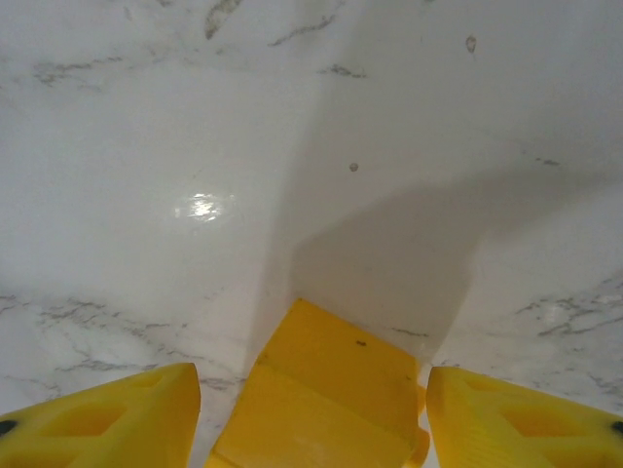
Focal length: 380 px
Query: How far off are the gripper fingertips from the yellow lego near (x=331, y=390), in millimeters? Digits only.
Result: 13
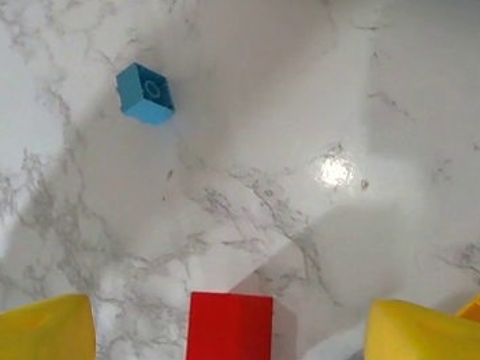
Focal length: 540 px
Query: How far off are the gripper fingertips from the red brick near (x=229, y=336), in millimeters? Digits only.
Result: 180
